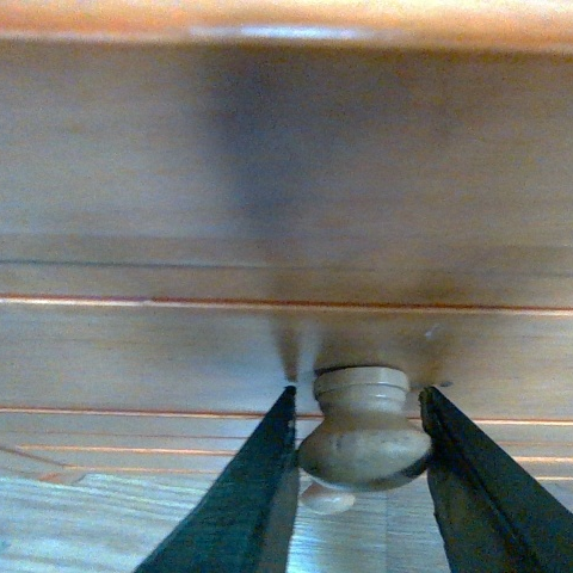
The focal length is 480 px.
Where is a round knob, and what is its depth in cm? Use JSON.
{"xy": [365, 448], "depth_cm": 8.1}
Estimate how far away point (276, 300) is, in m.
0.065
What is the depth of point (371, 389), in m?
0.086
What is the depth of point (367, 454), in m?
0.081
